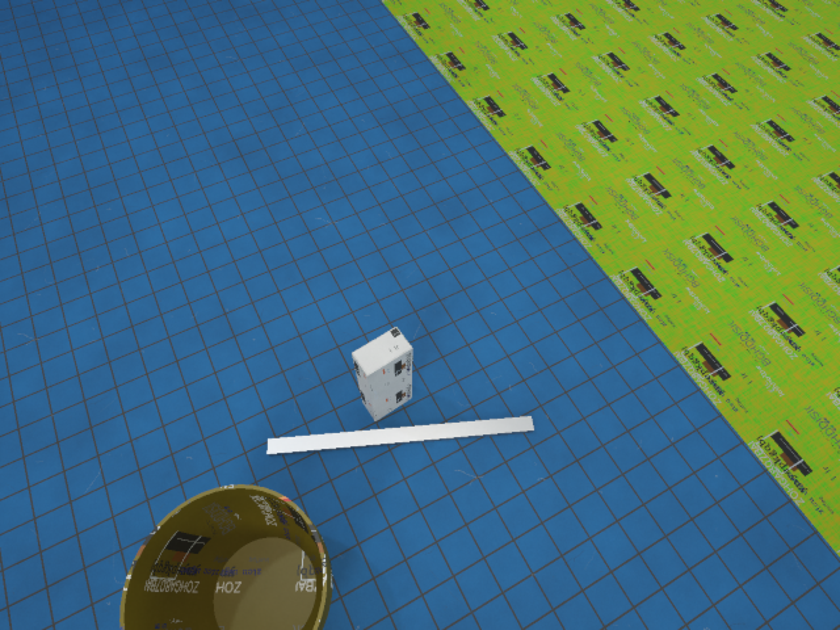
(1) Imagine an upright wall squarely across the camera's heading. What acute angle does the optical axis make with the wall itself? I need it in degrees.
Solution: 29°
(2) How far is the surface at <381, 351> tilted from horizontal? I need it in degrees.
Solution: 0°
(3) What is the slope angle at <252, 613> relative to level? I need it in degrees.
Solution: 0°
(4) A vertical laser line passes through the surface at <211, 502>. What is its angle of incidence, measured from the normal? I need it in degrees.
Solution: 88°
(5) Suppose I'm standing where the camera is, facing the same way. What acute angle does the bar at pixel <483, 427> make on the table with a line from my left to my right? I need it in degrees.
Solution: 5°
